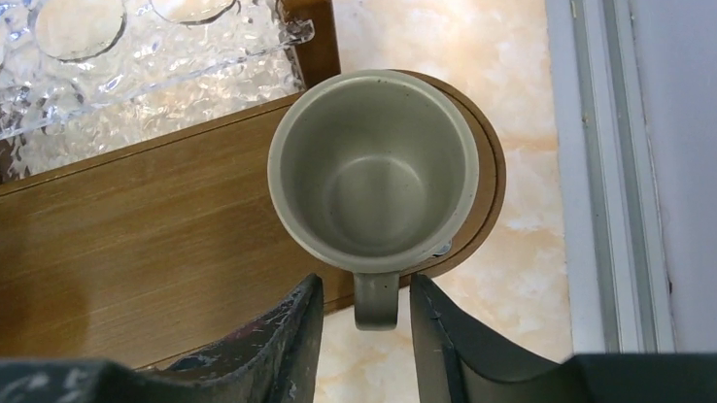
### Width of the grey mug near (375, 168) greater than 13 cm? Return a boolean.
false

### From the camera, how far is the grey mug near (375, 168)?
16.2 cm

